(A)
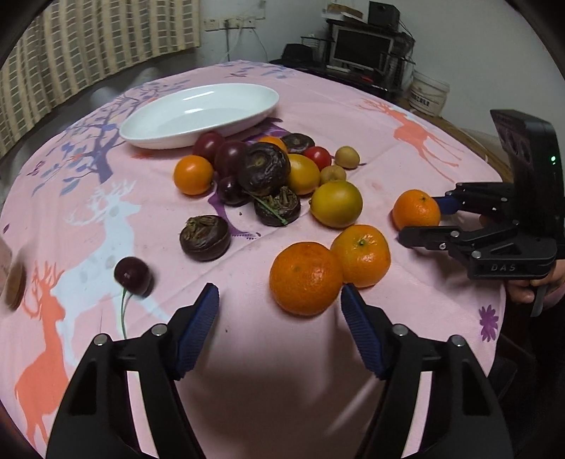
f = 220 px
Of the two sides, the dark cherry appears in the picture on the left.
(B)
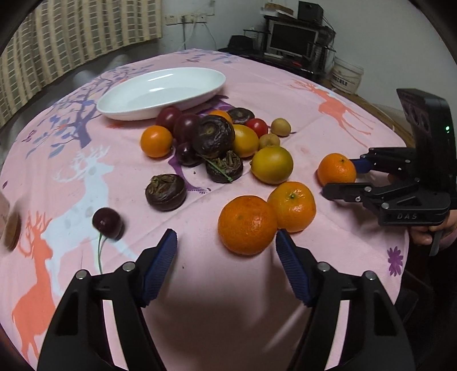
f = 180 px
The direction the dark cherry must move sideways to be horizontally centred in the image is right.
